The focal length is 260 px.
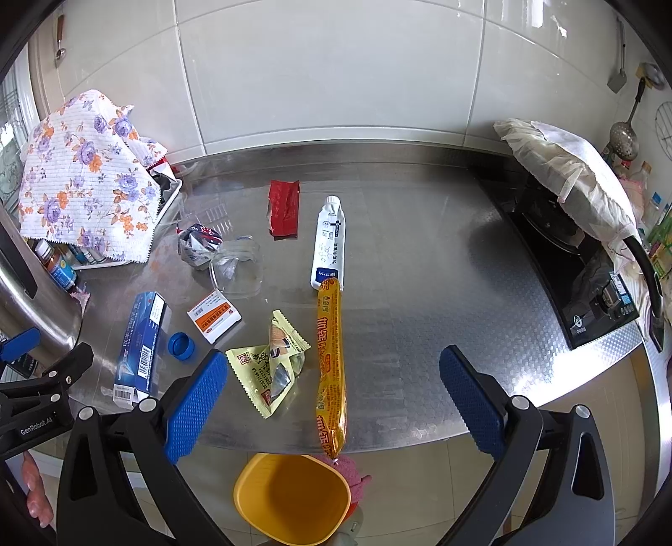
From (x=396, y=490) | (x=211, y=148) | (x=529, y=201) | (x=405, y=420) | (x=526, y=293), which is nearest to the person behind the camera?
(x=405, y=420)

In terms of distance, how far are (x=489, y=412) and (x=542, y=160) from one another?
0.393 metres

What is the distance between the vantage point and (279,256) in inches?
13.66

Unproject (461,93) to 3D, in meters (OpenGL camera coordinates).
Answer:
(0.259, 0.376, -0.384)

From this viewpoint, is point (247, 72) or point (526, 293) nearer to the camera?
point (526, 293)

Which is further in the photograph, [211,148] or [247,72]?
[211,148]

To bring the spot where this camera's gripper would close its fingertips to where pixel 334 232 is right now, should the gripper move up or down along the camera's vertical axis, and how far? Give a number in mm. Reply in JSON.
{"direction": "up", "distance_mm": 99}

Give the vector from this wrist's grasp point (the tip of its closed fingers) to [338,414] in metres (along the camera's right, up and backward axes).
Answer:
(0.001, -0.080, -0.067)

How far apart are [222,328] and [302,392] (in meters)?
0.113

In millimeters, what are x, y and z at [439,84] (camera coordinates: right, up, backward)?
(205, 380, -375)

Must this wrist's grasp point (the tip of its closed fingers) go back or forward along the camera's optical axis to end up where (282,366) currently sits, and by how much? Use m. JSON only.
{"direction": "forward", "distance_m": 0.079}

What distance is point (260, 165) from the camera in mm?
507

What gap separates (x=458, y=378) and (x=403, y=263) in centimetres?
25.8

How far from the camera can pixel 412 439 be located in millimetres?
201

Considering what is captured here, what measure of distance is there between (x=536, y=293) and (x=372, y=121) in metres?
0.431

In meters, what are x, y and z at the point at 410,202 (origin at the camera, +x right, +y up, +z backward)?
(0.130, 0.128, -0.421)

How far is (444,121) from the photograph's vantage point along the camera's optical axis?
440 mm

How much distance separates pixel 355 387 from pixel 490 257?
0.899 ft

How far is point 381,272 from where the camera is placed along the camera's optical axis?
32.5 centimetres

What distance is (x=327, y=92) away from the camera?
0.399 meters

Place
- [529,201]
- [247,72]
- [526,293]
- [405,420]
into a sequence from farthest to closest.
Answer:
[529,201] → [247,72] → [526,293] → [405,420]

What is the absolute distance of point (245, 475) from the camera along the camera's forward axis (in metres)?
0.382

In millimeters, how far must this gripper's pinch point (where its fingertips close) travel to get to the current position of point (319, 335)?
129

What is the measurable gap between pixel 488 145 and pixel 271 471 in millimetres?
954

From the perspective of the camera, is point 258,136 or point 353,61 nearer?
point 353,61

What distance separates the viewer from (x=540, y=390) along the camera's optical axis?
21.0cm

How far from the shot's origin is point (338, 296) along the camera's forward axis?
26.9 cm
